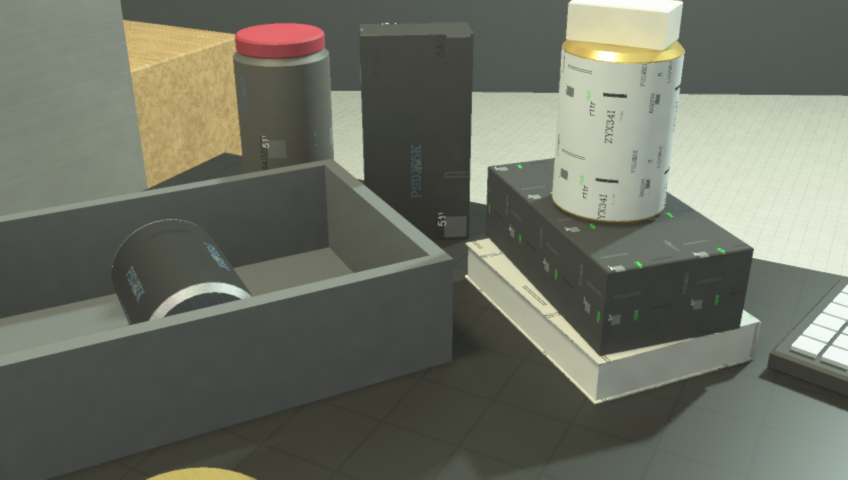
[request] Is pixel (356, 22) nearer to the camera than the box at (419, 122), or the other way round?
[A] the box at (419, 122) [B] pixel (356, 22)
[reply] A
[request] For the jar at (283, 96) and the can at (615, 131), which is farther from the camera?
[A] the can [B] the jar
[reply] B
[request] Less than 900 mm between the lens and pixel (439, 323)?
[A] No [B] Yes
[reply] B
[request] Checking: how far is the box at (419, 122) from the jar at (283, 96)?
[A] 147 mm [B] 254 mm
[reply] A
